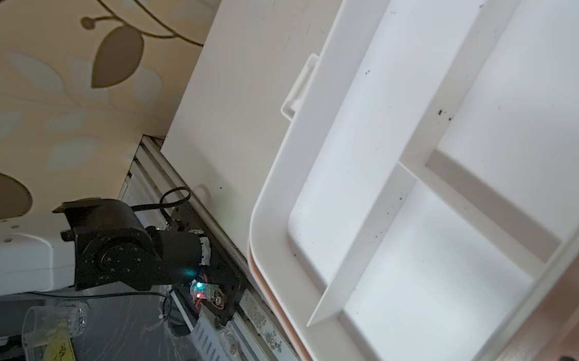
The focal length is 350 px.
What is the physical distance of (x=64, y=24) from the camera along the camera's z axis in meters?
0.620

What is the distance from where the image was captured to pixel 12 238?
1.248 ft

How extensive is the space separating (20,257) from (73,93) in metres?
0.362

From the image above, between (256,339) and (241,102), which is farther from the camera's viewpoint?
(241,102)

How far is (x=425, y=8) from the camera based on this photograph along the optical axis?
0.173 metres

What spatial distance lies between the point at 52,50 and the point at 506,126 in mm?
681

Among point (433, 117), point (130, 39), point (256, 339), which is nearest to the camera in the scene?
point (433, 117)

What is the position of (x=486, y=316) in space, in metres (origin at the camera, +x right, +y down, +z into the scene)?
(0.085, 0.055, 0.134)

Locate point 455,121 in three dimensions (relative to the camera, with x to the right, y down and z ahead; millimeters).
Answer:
(80, -27, 154)

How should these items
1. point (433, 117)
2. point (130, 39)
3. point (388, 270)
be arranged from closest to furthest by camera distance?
1. point (433, 117)
2. point (388, 270)
3. point (130, 39)

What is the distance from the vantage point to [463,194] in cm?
14.6

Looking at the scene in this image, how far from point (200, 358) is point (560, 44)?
493 mm

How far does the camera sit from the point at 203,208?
0.535m

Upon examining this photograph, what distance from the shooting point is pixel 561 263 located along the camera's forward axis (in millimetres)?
93

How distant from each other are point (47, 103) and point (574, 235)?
0.739 metres

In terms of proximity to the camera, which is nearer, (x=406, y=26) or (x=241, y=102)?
(x=406, y=26)

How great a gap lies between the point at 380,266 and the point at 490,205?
0.066 meters

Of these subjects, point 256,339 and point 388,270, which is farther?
point 256,339

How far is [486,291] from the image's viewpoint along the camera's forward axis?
5.31 inches

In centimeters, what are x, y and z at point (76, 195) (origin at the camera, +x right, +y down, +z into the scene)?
(-37.1, 2.6, 74.1)

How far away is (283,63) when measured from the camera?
45.9 cm

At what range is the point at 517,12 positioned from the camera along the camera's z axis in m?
0.134
